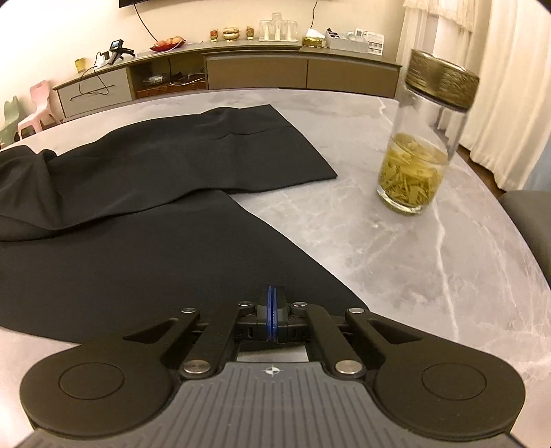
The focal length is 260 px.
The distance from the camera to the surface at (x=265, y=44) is 115 centimeters.
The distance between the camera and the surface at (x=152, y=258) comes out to 20 centimeters.
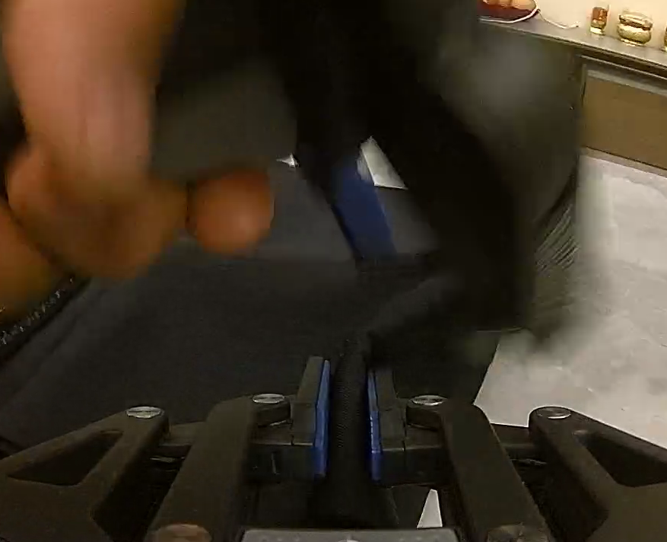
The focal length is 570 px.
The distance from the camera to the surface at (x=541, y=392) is 24 centimeters.
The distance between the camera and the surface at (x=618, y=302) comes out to 29 centimeters.
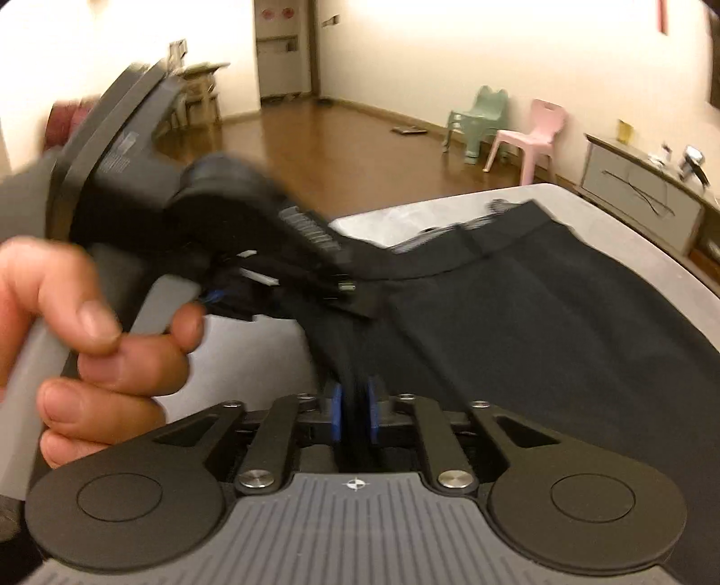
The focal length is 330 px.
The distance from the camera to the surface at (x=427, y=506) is 5 centimeters.
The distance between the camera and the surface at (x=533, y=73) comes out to 145 centimeters.
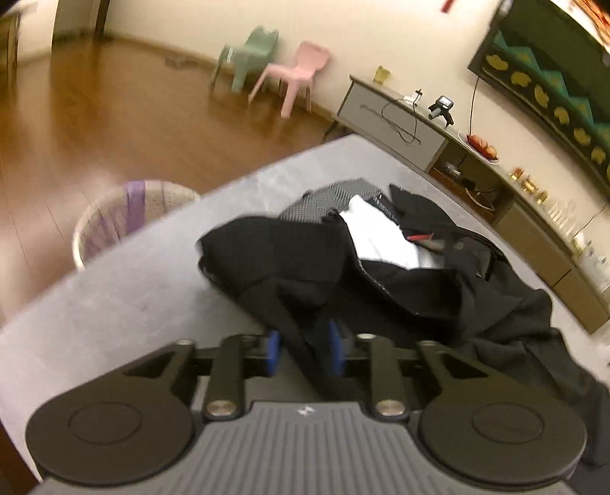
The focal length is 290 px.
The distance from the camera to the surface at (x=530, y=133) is 121 centimeters.
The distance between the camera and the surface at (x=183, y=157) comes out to 103 centimeters.
